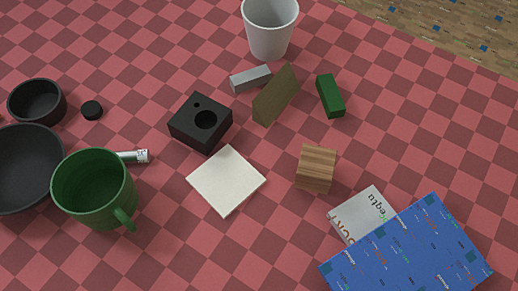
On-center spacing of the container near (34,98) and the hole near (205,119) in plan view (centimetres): 24.6
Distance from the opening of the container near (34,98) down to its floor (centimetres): 2.9
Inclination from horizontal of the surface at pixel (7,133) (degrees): 72
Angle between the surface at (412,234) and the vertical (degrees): 80
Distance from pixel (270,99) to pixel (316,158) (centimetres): 12.0
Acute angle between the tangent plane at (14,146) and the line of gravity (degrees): 39
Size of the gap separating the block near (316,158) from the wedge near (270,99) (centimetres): 6.5
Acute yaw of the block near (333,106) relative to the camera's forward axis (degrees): 14
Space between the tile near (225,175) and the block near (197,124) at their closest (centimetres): 0.7
